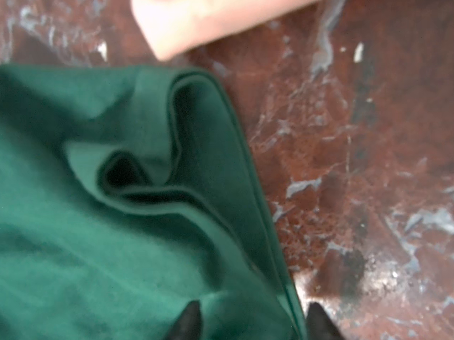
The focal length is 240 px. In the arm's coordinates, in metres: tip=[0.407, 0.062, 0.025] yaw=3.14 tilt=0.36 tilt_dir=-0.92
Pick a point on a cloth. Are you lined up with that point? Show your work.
Cloth: at (51, 283)
Spot straight below the gripper: (255, 287)
Error right in the picture ≈ -0.092 m
Error up in the picture ≈ 0.001 m
Picture right, in the arm's axes = (cos(yaw), sin(yaw)) = (cos(3.14), sin(3.14)) = (-1.000, 0.002)
Picture up, in the arm's axes = (-sin(yaw), cos(yaw)) = (-0.002, -1.000)
Move = error right × picture right + error up × picture up = -0.092 × (-1.000, 0.002) + 0.001 × (-0.002, -1.000) = (0.092, -0.001) m
Goal = tip + move = (0.407, 0.062) + (0.092, -0.001) = (0.499, 0.061) m
Length of the move = √(0.092² + (-0.001)²) = 0.092 m
Lined up (within 0.02 m)? 0.092 ≥ 0.02, so no
